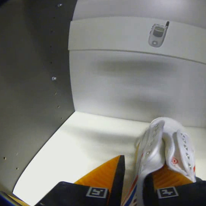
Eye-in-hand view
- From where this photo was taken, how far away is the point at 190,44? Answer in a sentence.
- Its depth is about 15 cm.
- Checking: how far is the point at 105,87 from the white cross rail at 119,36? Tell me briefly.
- approx 12 cm
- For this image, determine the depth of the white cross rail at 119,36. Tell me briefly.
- 19 cm from the camera.
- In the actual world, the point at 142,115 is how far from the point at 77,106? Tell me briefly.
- About 16 cm apart.
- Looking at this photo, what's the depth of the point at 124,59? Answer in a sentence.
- The point at 124,59 sits about 21 cm away.
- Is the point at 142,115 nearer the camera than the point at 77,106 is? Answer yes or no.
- Yes
